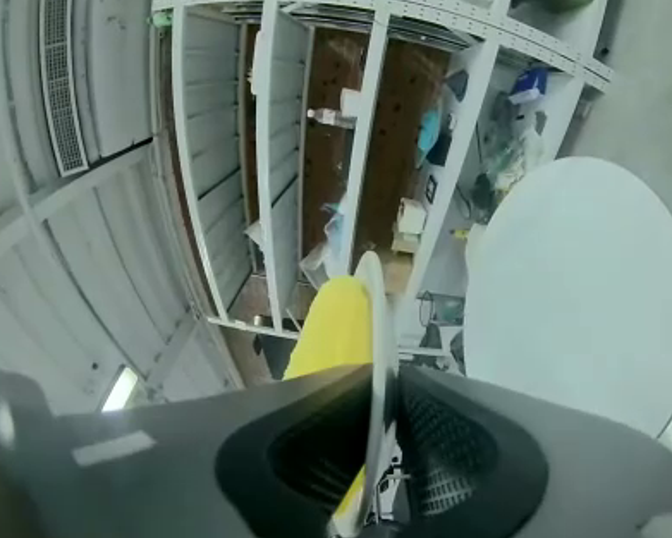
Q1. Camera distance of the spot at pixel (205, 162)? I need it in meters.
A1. 1.3 m

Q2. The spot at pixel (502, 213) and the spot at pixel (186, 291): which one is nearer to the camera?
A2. The spot at pixel (502, 213)

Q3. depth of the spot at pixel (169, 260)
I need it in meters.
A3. 2.6 m

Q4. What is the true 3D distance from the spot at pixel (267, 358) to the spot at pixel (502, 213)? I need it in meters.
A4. 2.6 m

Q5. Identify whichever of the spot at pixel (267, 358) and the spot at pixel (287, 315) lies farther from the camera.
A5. The spot at pixel (267, 358)

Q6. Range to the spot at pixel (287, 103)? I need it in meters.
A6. 1.2 m

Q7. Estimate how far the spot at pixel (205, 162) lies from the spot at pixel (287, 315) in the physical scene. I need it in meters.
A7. 1.2 m

